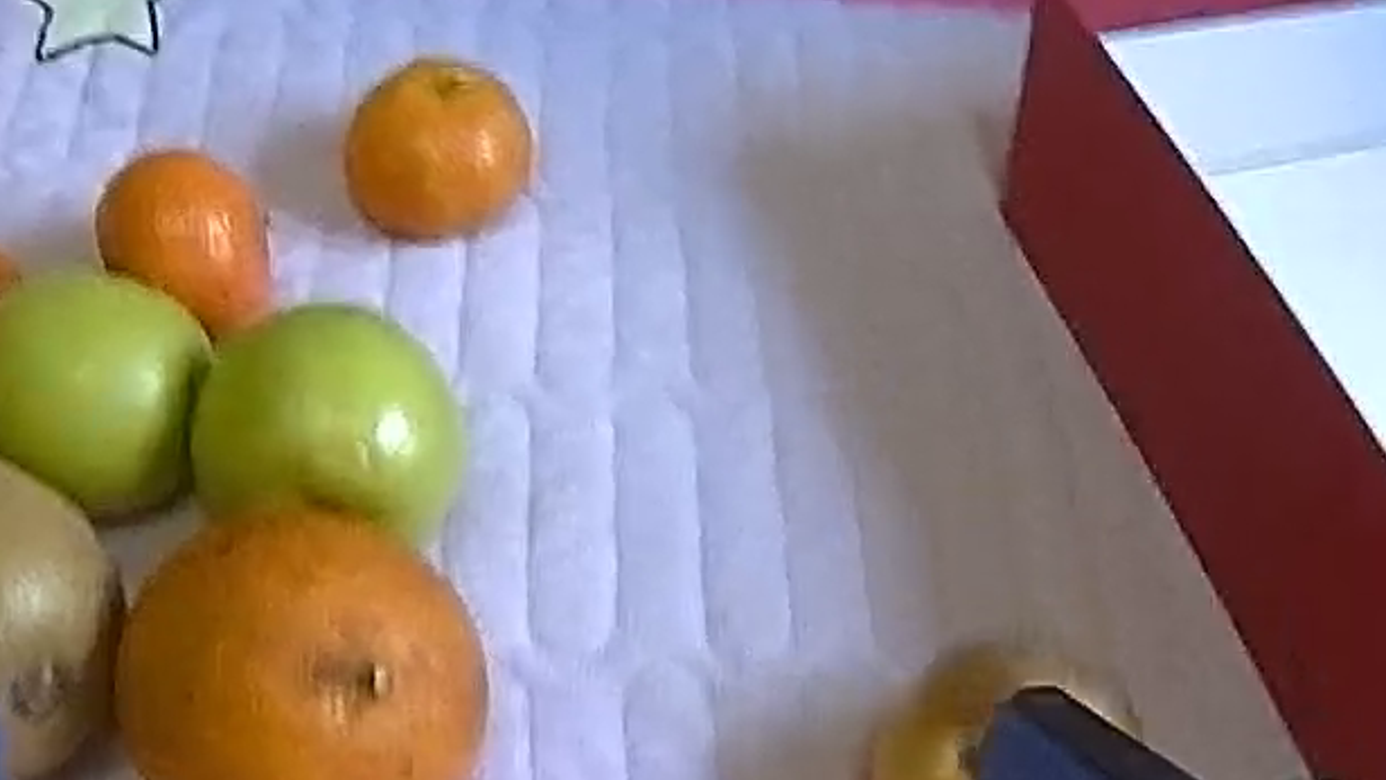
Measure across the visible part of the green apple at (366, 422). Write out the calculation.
Physical span ≈ 4.7 cm
Edges: (202, 399), (463, 436)
Span in pixels = sqrt((463 - 202)^2 + (436 - 399)^2) = 264 px
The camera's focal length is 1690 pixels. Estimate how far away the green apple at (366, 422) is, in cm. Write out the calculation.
Distance = focal length * physical span / span in pixels = 1690 * 4.7 / 264 = 30.1 cm
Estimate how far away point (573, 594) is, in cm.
30.6
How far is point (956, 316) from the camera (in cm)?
36.4
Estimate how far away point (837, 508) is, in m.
0.322
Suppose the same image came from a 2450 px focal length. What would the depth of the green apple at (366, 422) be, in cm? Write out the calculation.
Distance = focal length * physical span / span in pixels = 2450 * 4.7 / 264 = 43.6 cm
